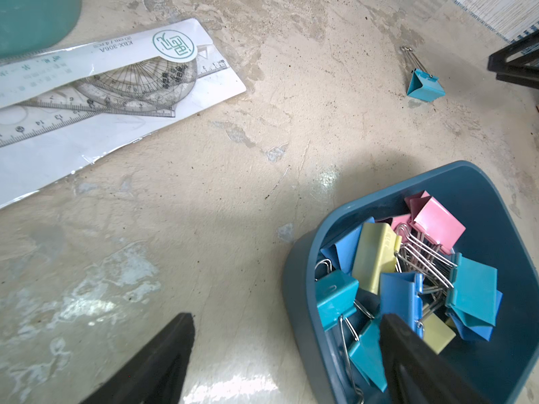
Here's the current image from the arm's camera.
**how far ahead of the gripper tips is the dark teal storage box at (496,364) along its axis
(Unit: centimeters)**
about 4.4 cm

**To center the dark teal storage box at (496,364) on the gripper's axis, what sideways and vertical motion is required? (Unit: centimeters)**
16.6 cm right and 10.8 cm down

